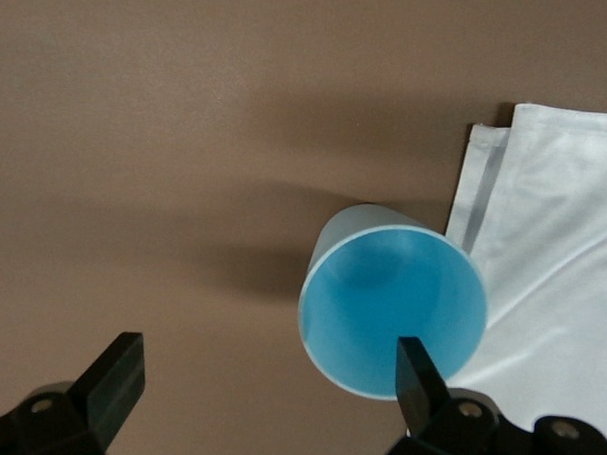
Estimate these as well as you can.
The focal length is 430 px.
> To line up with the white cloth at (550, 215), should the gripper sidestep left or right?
right
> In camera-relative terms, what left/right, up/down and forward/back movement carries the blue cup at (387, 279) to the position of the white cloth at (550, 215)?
9.2 cm to the right, 3.9 cm up and 1.2 cm back
